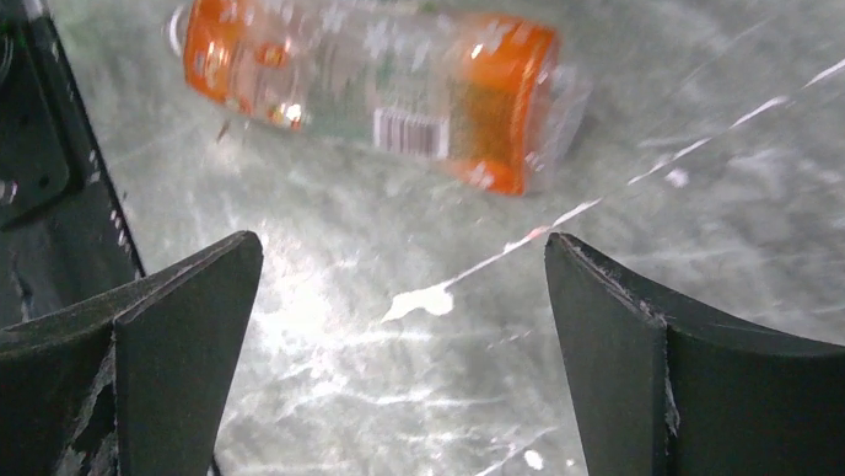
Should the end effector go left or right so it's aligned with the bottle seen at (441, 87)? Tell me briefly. Looks like right.
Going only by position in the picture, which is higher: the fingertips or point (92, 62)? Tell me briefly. In the picture, point (92, 62) appears higher than the fingertips.
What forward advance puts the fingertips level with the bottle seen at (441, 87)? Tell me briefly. 0.088 metres forward.
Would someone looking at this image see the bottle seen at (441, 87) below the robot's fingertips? No.
